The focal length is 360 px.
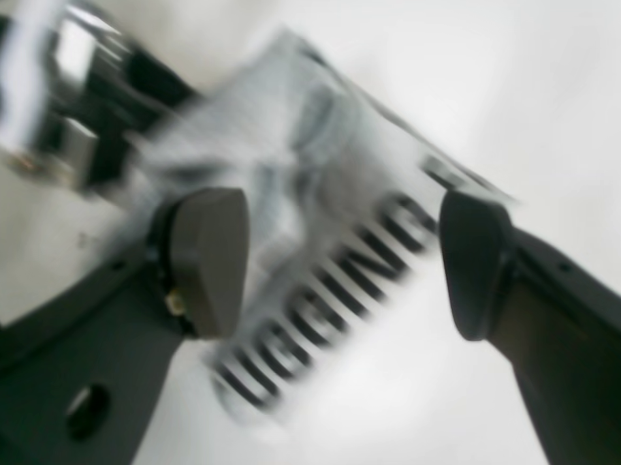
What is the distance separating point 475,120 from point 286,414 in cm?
23.5

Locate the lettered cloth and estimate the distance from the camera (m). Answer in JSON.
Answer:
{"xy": [327, 284], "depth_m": 0.236}

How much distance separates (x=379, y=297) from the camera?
0.753ft

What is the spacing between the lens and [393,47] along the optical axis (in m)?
0.267

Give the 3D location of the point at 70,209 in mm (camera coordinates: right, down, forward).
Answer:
(-204, -20, 326)

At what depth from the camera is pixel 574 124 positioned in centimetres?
21.7

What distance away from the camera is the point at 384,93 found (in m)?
0.260

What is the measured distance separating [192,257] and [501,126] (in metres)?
0.230

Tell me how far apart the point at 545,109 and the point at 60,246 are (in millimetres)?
390

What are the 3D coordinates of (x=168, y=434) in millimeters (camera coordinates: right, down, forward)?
(-98, 141, 258)

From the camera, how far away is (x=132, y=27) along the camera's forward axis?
350mm

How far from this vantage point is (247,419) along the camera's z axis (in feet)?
0.794

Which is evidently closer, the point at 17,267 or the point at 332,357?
the point at 332,357

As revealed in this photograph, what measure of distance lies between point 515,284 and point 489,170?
7.01 inches

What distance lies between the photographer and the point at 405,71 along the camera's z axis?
0.260 m

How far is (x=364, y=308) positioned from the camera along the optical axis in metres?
0.231

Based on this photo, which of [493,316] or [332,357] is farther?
[332,357]

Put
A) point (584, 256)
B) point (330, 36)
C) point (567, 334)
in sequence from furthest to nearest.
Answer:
point (330, 36) → point (584, 256) → point (567, 334)
